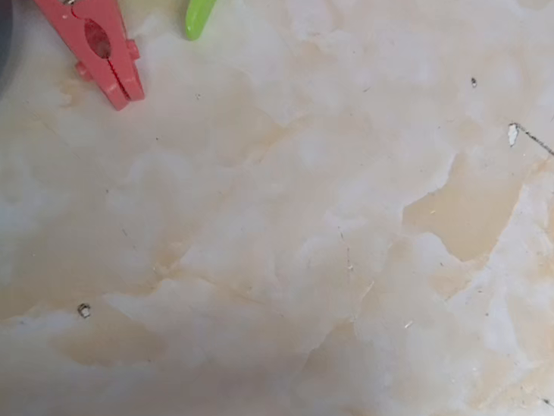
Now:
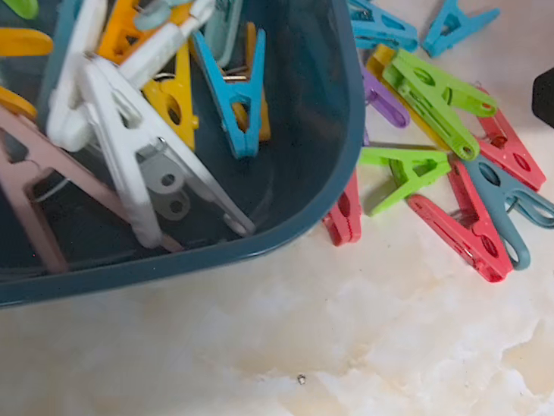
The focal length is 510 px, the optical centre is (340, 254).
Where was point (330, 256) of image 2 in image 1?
[104, 128]
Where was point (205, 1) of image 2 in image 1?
out of view
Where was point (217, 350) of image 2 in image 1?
out of view
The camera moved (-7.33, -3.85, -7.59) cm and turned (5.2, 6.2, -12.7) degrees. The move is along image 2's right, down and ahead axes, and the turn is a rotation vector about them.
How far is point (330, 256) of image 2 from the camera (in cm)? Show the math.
In image 1: (104, 128)
Lens distortion: small, but non-square pixels can throw off triangulation
Depth: about 22.2 cm
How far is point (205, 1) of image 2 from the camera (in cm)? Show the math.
In image 1: out of view, so can't triangulate
Depth: about 20.0 cm
